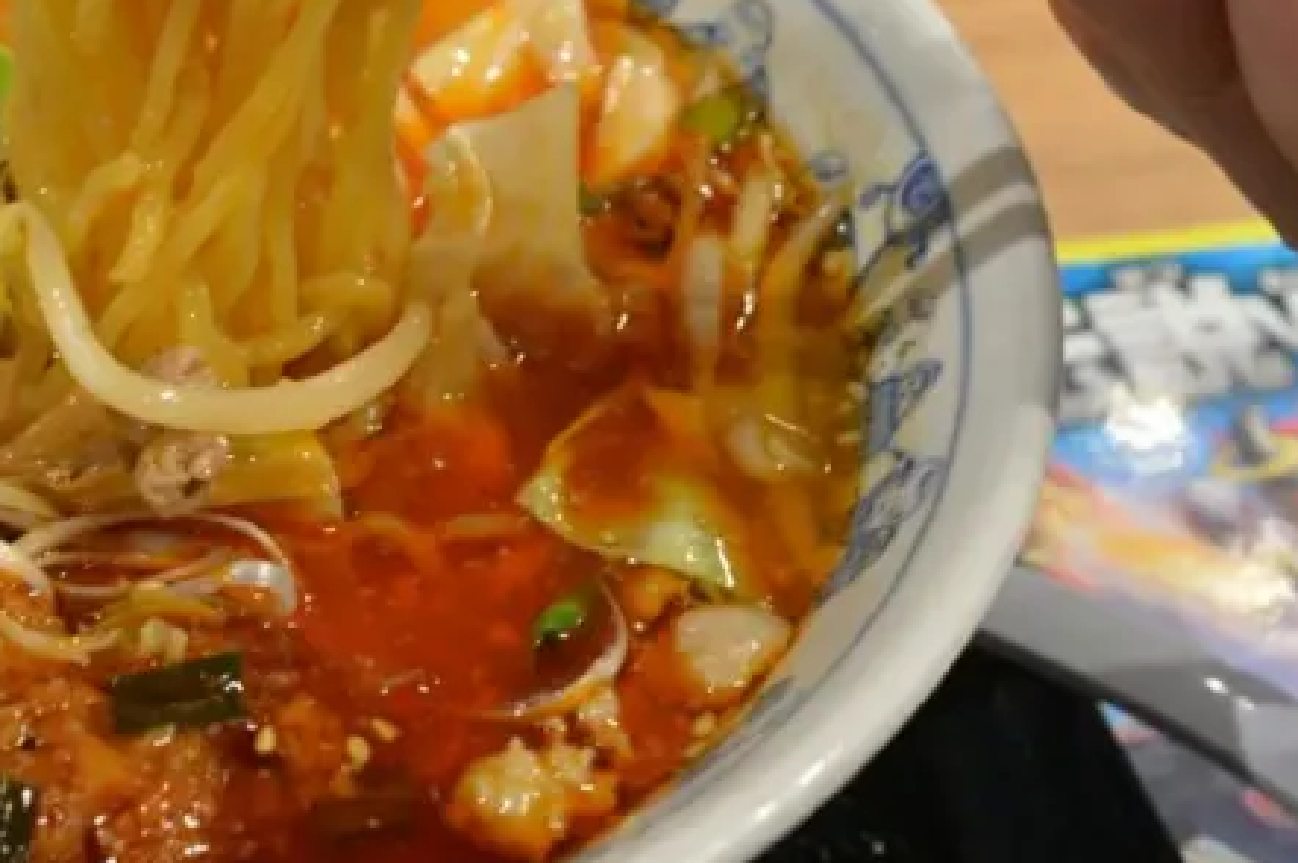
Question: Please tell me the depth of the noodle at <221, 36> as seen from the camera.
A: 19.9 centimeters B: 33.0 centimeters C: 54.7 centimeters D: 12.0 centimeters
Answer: B

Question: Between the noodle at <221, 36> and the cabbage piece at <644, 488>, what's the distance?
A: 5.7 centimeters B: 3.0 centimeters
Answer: A

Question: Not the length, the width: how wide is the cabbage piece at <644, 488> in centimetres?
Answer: 1.6 centimeters.

